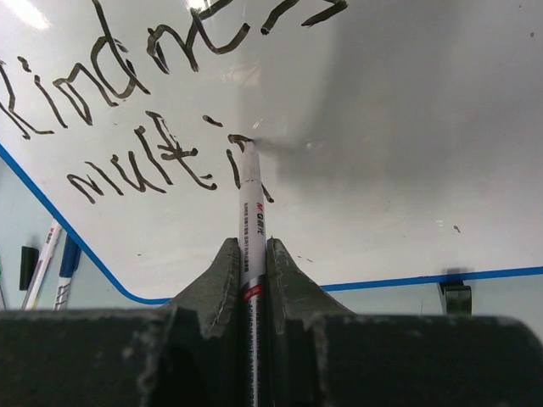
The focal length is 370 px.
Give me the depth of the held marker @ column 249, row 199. About 13.9 cm from the camera.
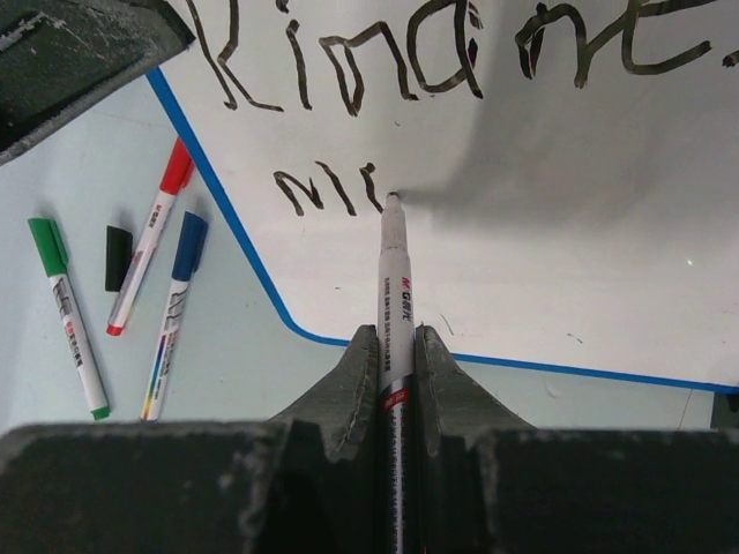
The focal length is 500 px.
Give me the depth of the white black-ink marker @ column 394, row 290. About 14.5 cm from the camera.
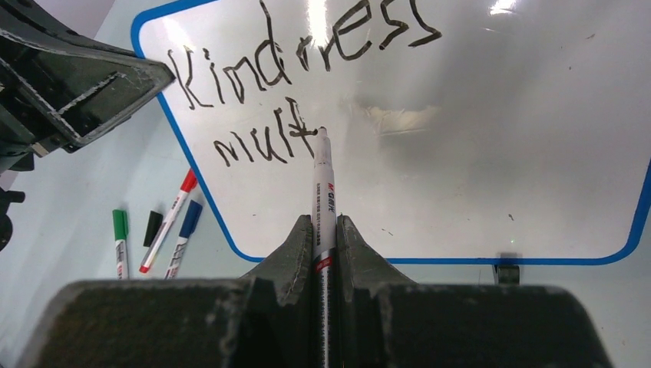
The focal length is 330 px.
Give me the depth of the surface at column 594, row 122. About 16.8 cm from the camera.
